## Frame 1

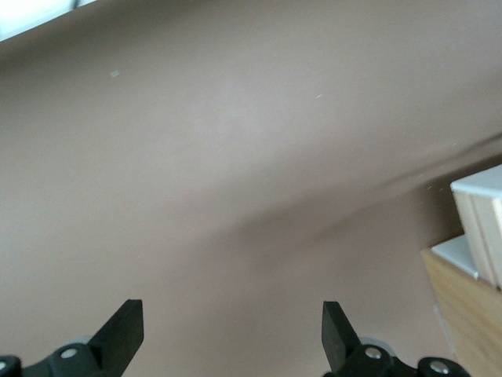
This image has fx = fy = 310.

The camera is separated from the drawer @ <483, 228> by 36.4 cm.
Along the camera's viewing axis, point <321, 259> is 48.9 cm out.
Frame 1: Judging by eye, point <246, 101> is 44.9 cm from the camera.
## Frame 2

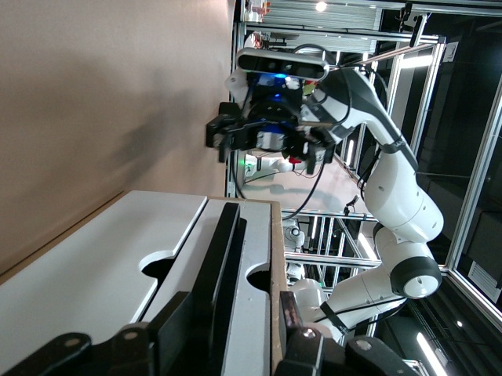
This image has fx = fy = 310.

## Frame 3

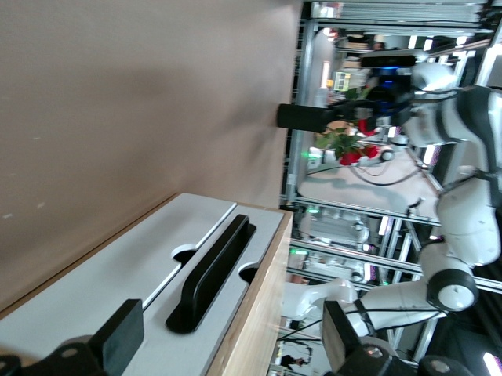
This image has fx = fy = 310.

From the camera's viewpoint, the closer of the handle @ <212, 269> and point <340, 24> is the handle @ <212, 269>.
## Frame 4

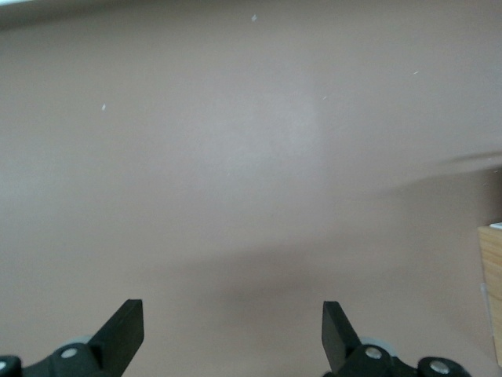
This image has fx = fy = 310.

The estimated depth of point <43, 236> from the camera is 56.3 cm.
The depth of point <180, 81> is 54.3 cm.
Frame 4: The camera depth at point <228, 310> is 55.7 cm.
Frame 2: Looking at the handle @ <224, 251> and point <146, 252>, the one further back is point <146, 252>.
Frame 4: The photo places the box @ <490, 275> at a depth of 52.8 cm.
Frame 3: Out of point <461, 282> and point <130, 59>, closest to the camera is point <130, 59>.
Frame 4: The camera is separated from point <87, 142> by 55.3 cm.
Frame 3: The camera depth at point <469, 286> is 73.6 cm.
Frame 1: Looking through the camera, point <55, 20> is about 42.9 cm away.
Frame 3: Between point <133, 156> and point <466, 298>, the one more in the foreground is point <133, 156>.
